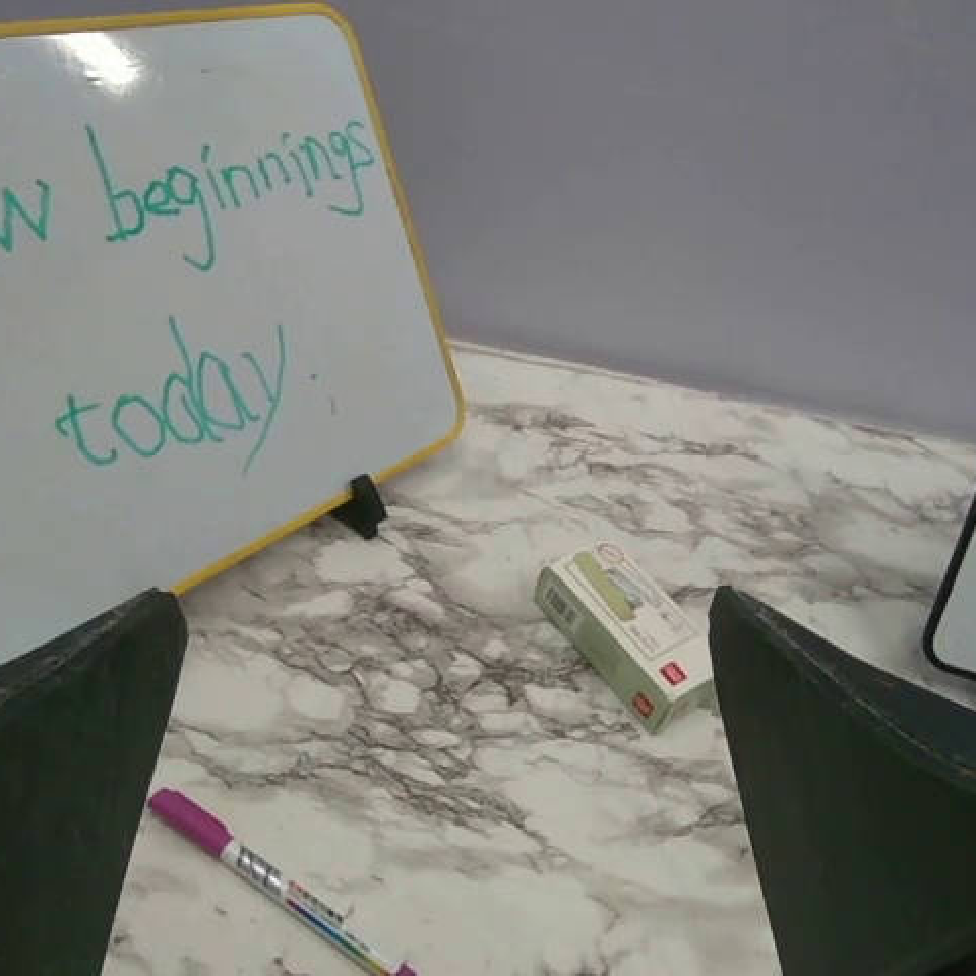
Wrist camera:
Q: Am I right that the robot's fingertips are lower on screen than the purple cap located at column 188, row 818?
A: No.
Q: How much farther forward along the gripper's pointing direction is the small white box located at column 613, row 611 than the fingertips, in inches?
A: About 8 in.
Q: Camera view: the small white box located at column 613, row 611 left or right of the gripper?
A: Right.
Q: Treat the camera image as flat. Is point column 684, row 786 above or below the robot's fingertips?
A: Below.
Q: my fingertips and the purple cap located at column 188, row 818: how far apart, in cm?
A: About 30 cm.
